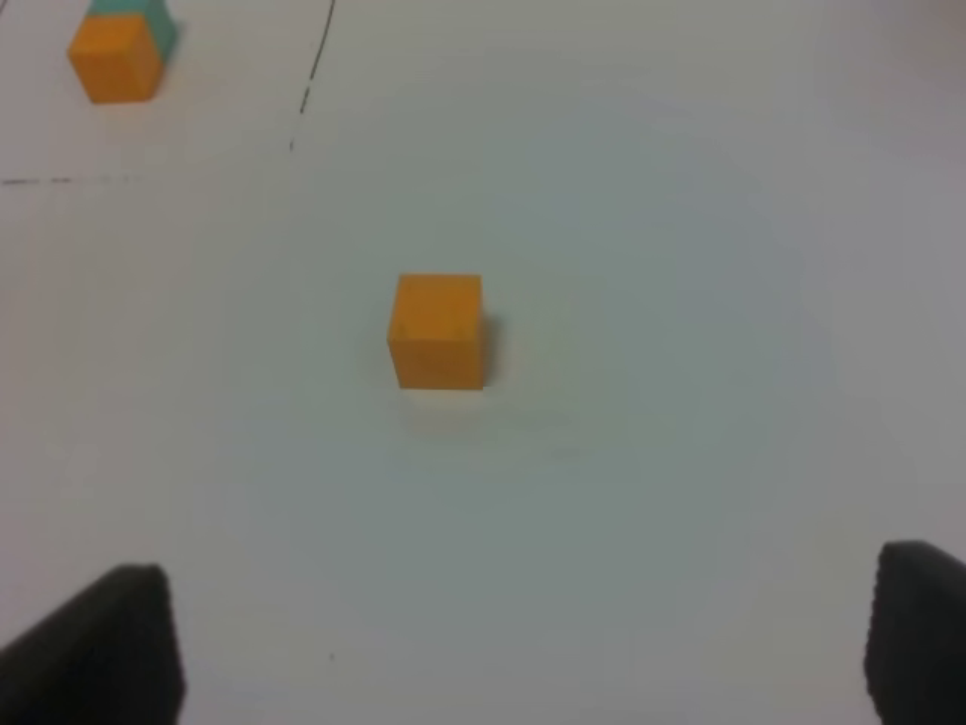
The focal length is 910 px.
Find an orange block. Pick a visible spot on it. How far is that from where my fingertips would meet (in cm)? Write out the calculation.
Where the fingertips would meet: at (515, 601), depth ≈ 12.0 cm
Orange block: at (438, 333), depth ≈ 40.9 cm
Ahead = object depth − fingertip depth = 40.9 − 12.0 = 28.9 cm
Right of the fingertips ≈ -2.3 cm
Down from the fingertips ≈ -4.7 cm
Distance = √(ahead² + right² + down²) = √(28.9² + (-2.3)² + (-4.7)²) = 29.4 cm
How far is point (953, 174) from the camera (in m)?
0.507
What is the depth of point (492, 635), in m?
0.361
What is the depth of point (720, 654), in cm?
35.0
